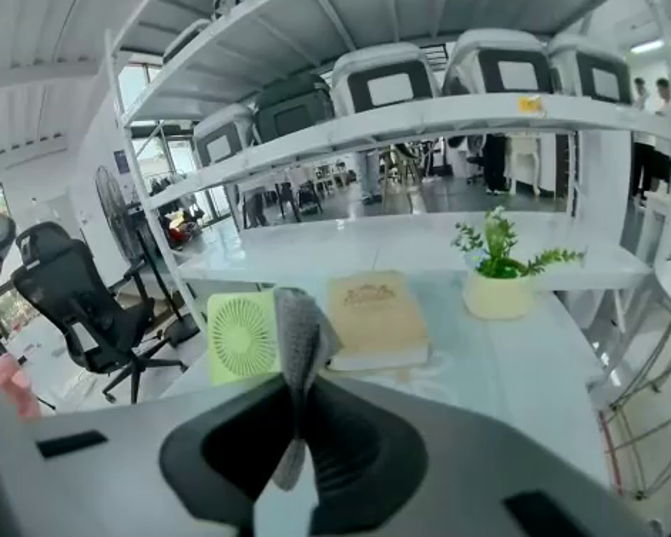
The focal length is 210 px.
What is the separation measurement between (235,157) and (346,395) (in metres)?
0.653

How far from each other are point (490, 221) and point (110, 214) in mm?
1852

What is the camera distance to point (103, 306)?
0.687 m

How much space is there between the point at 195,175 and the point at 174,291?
1896 mm

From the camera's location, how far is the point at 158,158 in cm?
318.6

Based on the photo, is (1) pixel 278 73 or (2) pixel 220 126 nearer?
(2) pixel 220 126

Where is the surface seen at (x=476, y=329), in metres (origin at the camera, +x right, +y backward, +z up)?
(0.238, -0.330, -0.101)

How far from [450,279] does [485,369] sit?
0.811ft

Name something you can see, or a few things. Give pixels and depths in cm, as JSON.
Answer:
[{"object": "grey cloth", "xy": [299, 345], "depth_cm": 9.6}, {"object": "book", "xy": [376, 315], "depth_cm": 34.7}, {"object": "fan", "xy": [240, 336], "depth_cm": 27.2}]

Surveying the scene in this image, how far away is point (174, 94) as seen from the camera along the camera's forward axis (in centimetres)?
58.3

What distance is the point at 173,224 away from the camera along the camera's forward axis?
3.393 m

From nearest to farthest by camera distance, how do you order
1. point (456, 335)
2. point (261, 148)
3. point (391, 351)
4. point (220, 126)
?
point (391, 351) < point (456, 335) < point (261, 148) < point (220, 126)

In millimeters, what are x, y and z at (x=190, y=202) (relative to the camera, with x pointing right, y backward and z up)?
(-3065, -3801, 1420)

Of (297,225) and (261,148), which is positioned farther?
(297,225)

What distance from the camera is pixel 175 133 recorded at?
354.8cm

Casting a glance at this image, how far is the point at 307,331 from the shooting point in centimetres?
9.8

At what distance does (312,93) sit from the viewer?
0.581m

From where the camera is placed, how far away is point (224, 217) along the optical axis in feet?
15.432
